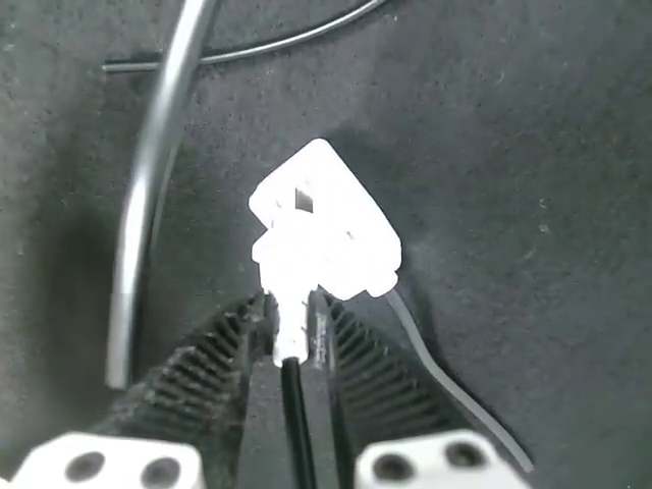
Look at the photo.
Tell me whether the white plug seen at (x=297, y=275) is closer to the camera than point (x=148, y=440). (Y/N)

N

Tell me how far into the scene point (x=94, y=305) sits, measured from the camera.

19.1 centimeters

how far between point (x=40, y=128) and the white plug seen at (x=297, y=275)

10.4 centimeters

